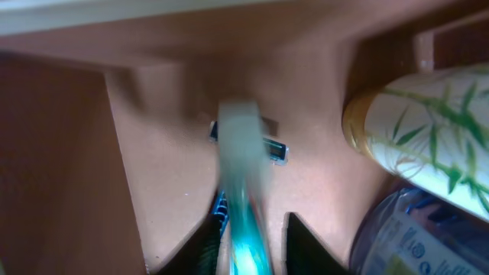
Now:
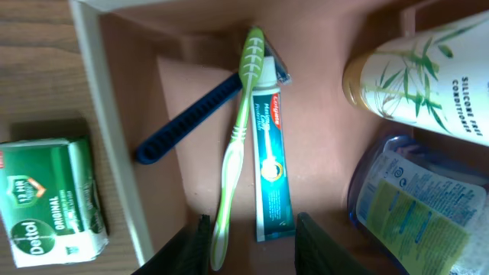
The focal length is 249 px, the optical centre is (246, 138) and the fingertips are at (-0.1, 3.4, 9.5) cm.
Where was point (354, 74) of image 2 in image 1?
[356, 115]
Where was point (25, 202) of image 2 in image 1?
out of view
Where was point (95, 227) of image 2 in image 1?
out of view
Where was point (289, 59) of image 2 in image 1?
[275, 95]
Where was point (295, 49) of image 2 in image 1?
[282, 83]
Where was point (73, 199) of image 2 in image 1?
out of view
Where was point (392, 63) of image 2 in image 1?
[411, 111]
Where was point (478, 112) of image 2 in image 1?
out of view
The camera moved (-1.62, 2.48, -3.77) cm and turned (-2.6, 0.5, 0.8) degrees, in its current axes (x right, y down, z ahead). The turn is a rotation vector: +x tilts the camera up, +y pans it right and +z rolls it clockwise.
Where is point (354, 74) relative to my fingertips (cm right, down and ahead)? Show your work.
Match in image 1: (356, 115)
Lens distortion: small
Corrected for the turn = (356, 115) rotated by (2.6, -0.5, -0.8) degrees = (354, 102)
Parallax in y = 102 − 74 = 28 px
Pixels from centre = 102 − 138 = -36 px
Depth = (focal length × move down − pixels from centre × move ahead) ÷ parallax = (249 × 2.48 − (-36) × (-3.77)) ÷ 28 = (617.52 − 135.72) ÷ 28 = 481.8 ÷ 28 = 17.2 cm
Right of the camera = (x − centre x) × depth ÷ focal length = (354 − 246) × 17.2 ÷ 249 = 7.5 cm
Down from the camera = (y − centre y) × depth ÷ focal length = (74 − 138) × 17.2 ÷ 249 = -4.4 cm
Offset = (right, down, depth) − fingertips = (7.5, -4.4, 17.2) − (-0.1, 3.4, 9.5) = (7.6, -7.8, 7.7) cm
Would the fingertips close on that exact spot? no
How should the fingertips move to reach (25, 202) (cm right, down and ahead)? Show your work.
Match in image 1: out of view, so can't triangulate
Estimated depth ≈ 15.7 cm
Right of the camera ≈ -14.1 cm
Down from the camera ≈ 4.1 cm
Offset = (right, down, depth) − fingertips = (-14.1, 4.1, 15.7) − (-0.1, 3.4, 9.5) = (-14.0, 0.7, 6.2) cm
Would the fingertips close on that exact spot? no
